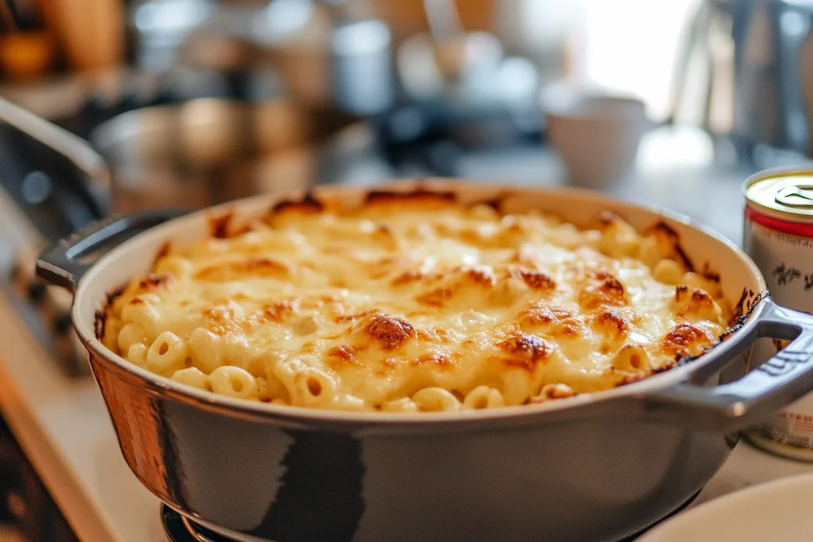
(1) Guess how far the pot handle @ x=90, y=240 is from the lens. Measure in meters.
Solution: 0.529 m.
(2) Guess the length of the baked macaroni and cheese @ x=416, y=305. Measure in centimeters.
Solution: 25.8 cm.
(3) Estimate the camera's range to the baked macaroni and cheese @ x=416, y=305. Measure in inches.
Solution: 19.6 in.
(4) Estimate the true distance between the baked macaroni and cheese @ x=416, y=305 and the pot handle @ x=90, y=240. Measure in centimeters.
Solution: 15.1 cm.
